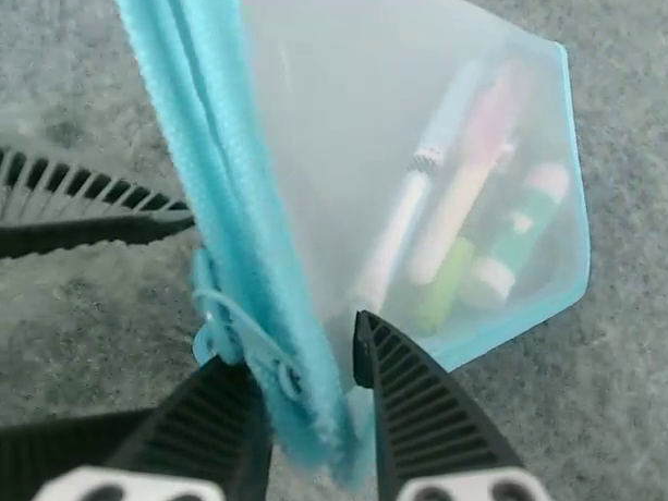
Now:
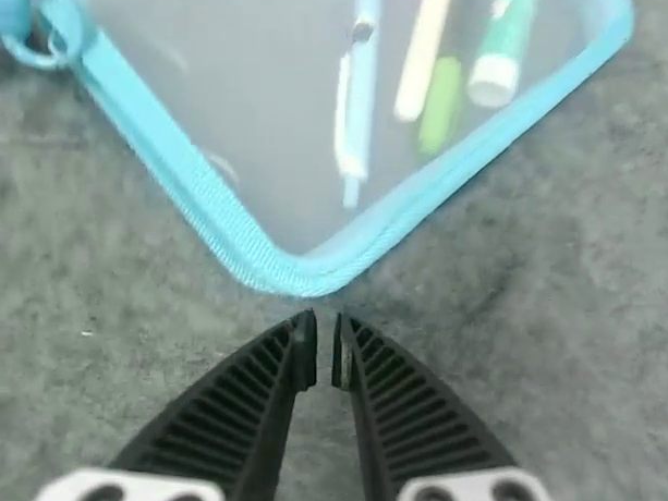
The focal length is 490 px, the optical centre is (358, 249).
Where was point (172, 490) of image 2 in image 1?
on the gripper
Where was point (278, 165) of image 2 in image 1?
hidden
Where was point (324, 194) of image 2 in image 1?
hidden
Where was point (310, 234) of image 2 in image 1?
hidden
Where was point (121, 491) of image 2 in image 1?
on the gripper
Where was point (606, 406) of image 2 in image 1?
out of view
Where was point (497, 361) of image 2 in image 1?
out of view
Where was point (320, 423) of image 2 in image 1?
out of view
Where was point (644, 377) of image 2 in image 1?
out of view
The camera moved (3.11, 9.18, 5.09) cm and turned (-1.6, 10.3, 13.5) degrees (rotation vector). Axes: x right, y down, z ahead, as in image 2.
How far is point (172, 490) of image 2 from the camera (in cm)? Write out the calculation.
Match in image 1: it moves with the camera, so can't triangulate
Estimated depth ≈ 7.2 cm
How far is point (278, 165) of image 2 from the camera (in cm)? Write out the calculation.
Match in image 1: hidden, so can't triangulate
Estimated depth ≈ 18.2 cm
